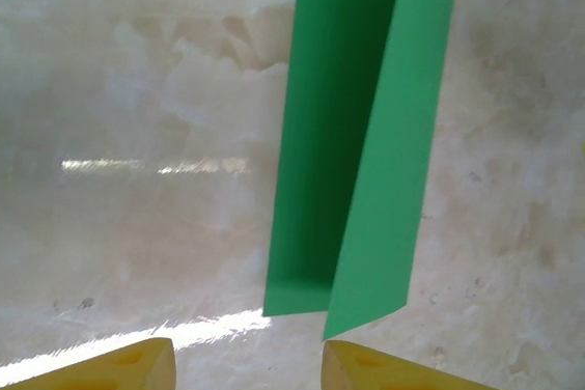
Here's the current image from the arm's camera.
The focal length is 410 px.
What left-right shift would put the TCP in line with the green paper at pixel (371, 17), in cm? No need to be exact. right 6
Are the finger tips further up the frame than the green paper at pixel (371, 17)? no
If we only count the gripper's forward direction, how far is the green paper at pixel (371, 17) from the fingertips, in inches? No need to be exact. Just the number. 6
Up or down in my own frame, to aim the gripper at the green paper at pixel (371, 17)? up
